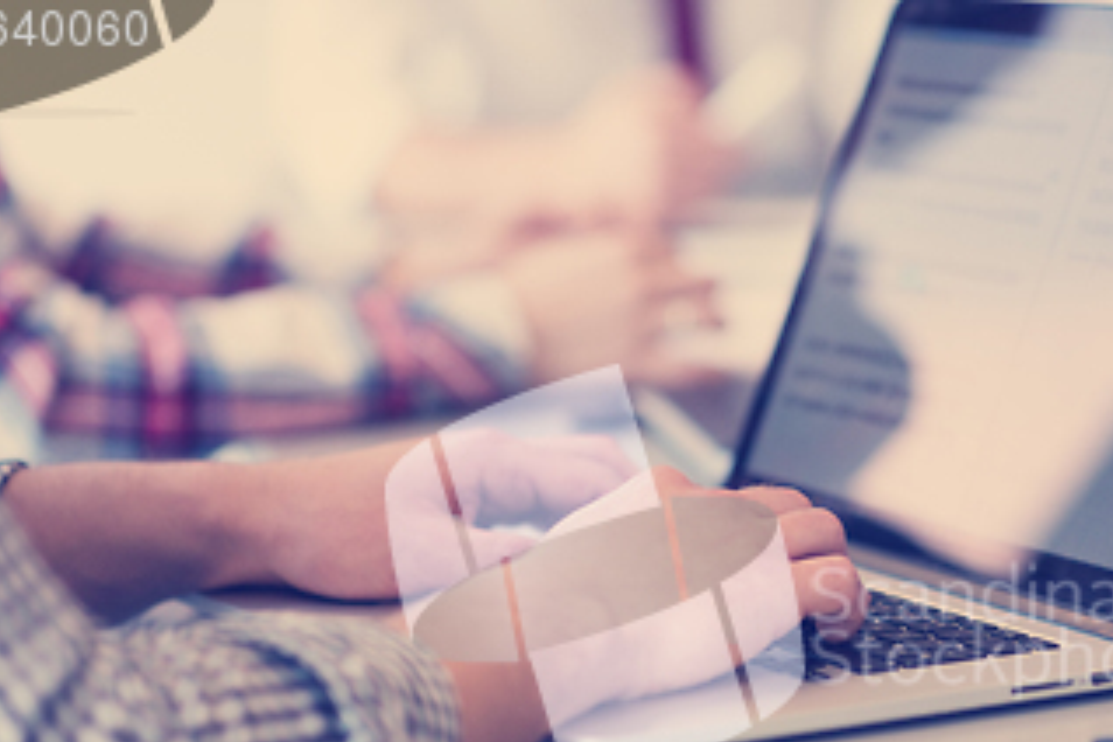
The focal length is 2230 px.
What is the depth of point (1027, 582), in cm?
78.8
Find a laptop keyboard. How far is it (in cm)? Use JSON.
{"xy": [904, 642], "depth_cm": 74.8}
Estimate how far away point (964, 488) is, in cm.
82.1
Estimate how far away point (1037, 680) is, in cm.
71.7
